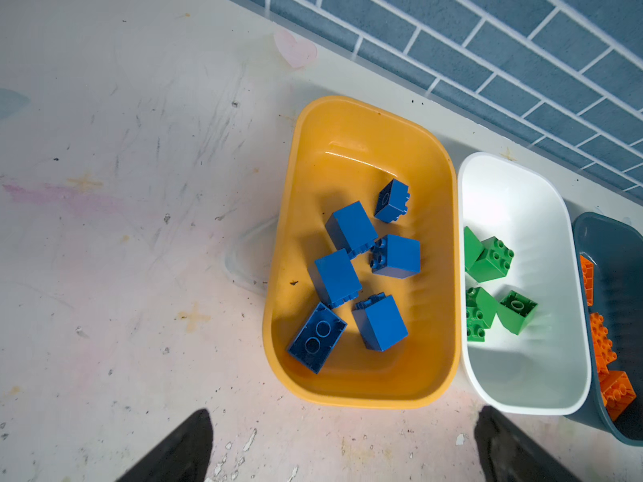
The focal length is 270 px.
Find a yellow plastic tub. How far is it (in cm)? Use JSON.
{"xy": [357, 146], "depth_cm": 29.7}
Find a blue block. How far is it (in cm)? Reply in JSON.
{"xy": [311, 347], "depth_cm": 23.8}
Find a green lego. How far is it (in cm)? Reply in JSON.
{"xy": [517, 307], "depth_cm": 32.6}
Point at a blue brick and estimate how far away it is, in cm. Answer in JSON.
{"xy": [397, 252], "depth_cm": 26.8}
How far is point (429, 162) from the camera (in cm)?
29.1
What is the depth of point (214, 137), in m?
0.270
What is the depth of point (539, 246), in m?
0.340
